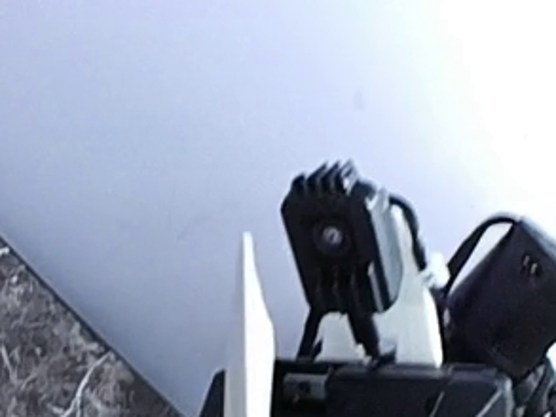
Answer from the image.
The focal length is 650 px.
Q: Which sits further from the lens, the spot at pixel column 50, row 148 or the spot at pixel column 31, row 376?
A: The spot at pixel column 50, row 148.
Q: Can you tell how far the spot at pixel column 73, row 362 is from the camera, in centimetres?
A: About 64.8cm.
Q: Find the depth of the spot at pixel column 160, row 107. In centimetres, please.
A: About 74.9cm.
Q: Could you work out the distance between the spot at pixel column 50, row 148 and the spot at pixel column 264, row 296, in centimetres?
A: About 32.4cm.
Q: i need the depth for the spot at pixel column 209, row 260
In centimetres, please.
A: About 75.8cm.
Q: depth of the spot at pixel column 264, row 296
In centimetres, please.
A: About 75.3cm.
